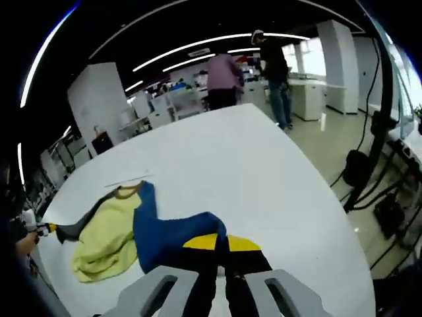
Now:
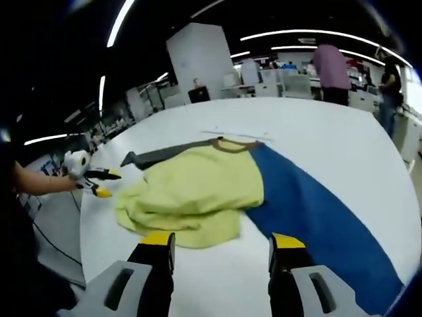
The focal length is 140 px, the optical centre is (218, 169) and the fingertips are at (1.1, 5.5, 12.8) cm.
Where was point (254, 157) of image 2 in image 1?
[140, 196]
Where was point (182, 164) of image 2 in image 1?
[99, 219]
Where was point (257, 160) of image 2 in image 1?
[142, 198]
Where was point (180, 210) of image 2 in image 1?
[105, 252]
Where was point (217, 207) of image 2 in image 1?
[123, 242]
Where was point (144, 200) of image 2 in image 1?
[84, 254]
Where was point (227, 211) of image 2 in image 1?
[128, 242]
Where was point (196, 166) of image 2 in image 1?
[107, 218]
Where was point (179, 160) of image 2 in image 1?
[97, 216]
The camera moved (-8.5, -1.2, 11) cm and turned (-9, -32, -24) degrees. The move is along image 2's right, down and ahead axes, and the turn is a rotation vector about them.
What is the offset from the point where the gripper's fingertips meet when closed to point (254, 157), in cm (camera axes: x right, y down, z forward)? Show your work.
In image 1: (140, 196)
Lens distortion: too large to triangulate
Depth ≈ 28.3 cm
Right of the camera ≈ 7.4 cm
Down from the camera ≈ -2.6 cm
Offset = (right, down, depth) - fingertips = (7.4, -2.6, 28.3) - (1.1, 5.5, 12.8) = (6.3, -8.1, 15.5) cm
Between the fingers? no
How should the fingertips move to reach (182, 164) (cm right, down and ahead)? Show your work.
In image 1: (99, 219)
Lens distortion: too large to triangulate
Depth ≈ 32.8 cm
Right of the camera = (x - centre x) · depth / focal length = (182 - 218) · 32.8 / 140 = -8.4 cm
Down from the camera = (y - centre y) · depth / focal length = (164 - 169) · 32.8 / 140 = -1.2 cm
Offset = (right, down, depth) - fingertips = (-8.4, -1.2, 32.8) - (1.1, 5.5, 12.8) = (-9.5, -6.7, 20.0) cm
Between the fingers? no
